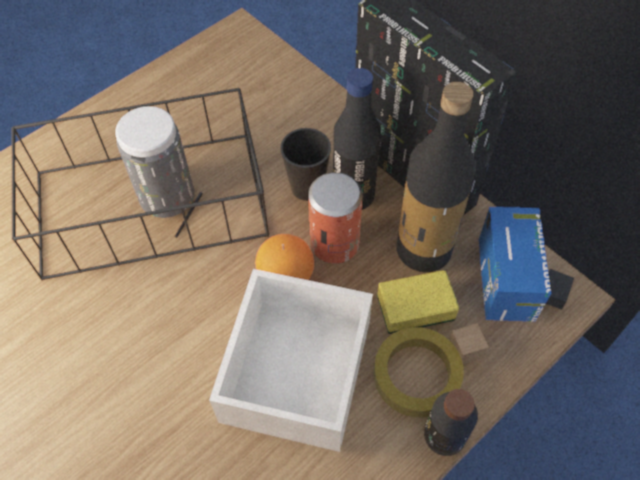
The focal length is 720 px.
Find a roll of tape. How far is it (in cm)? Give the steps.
Position in the image: (415, 340)
Opposite edges: (383, 399), (449, 340)
Size in the image = sqrt((449 - 383)^2 + (399 - 340)^2) = 89 px
Real size ≈ 11.1 cm
Depth = focal length * real size / size in the image = 720 * 11.1 / 89 = 89.8 cm
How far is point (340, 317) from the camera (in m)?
0.91
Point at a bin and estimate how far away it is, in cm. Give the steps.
Position in the image: (293, 360)
Opposite edges: (272, 435), (307, 281)
Size in the image = sqrt((307 - 272)^2 + (435 - 281)^2) = 158 px
Real size ≈ 18.3 cm
Depth = focal length * real size / size in the image = 720 * 18.3 / 158 = 83.4 cm
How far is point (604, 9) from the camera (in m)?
1.12
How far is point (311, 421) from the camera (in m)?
0.78
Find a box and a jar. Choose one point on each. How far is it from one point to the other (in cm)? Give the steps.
Box: pixel (513, 264), depth ≈ 87.5 cm
Jar: pixel (155, 160), depth ≈ 90.0 cm
Gap in the image plane ≈ 45.9 cm
Depth gap = 90.0 - 87.5 = 2.5 cm
Distance = sqrt(gap in the image plane^2 + depth gap^2) = sqrt(45.9^2 + 2.5^2) = 46.0 cm
